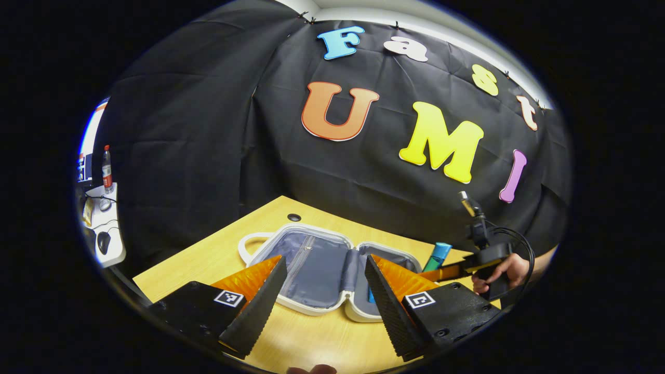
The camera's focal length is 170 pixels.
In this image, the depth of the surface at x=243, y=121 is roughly 0.616 m.
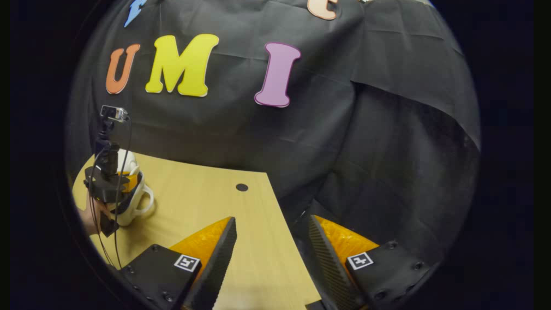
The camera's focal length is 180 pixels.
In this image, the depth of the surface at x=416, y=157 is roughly 0.588 m.
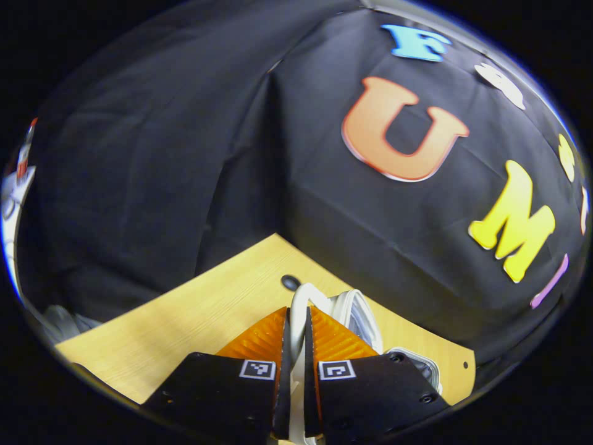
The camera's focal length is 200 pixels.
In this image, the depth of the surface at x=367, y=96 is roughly 0.372 m.
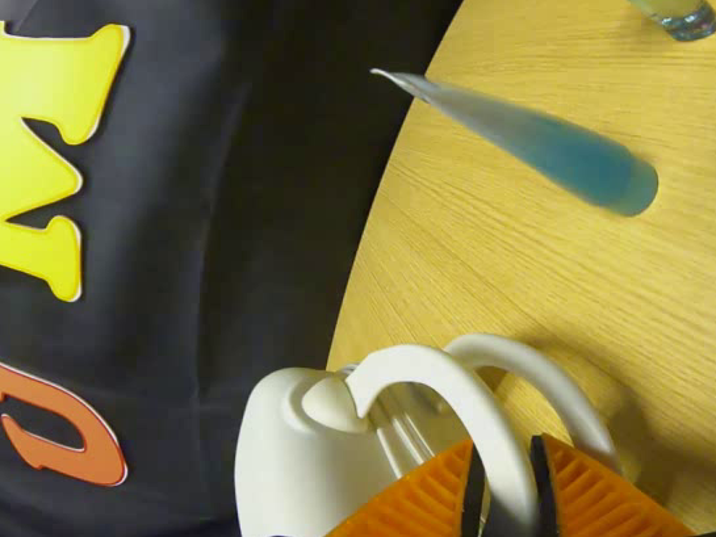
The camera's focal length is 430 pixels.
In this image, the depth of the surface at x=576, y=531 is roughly 0.069 m.
